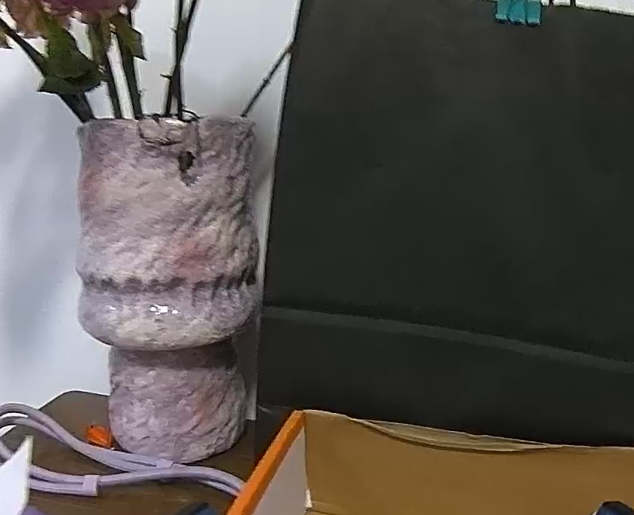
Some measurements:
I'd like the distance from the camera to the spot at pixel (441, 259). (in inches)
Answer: That's 12.8 inches.
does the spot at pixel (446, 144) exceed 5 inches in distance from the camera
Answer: yes
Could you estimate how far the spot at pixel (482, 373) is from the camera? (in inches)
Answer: The depth is 12.7 inches.
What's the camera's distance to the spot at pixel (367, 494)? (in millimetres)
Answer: Looks like 334 millimetres.
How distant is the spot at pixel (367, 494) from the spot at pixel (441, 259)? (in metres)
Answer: 0.149 metres
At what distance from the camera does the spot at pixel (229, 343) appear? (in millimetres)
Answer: The spot at pixel (229, 343) sits about 417 millimetres away.
